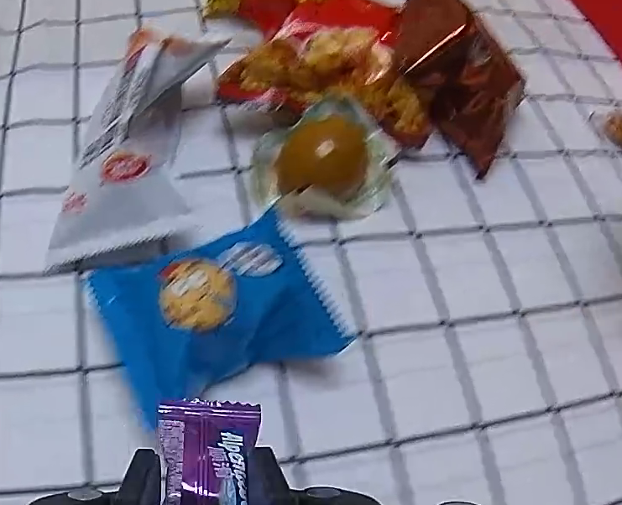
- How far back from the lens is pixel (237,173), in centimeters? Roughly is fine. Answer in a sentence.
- I'd say 30cm.
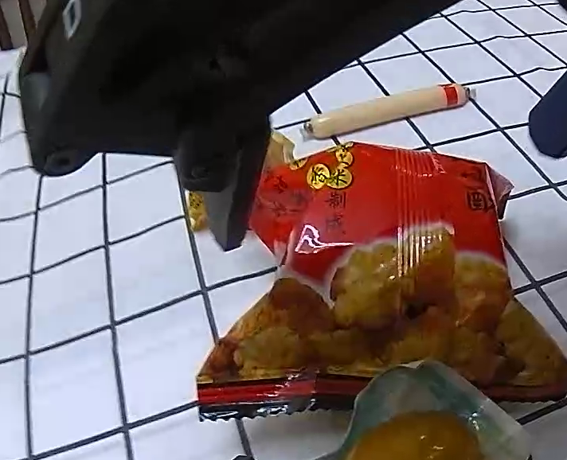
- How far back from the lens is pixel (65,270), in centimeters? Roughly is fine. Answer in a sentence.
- I'd say 25cm.
